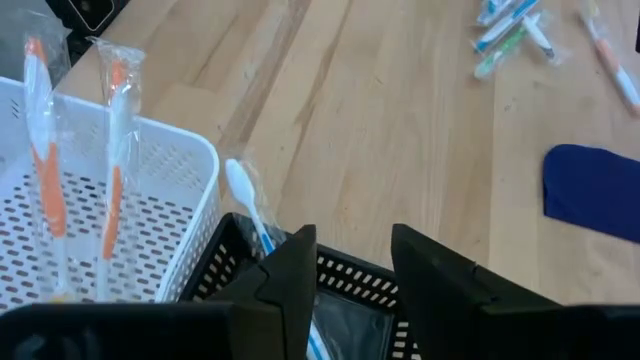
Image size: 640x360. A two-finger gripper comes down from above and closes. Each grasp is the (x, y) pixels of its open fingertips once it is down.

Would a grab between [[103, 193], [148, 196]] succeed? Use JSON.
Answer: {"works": true}

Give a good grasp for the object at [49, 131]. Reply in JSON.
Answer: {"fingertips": [[84, 227], [197, 126]]}

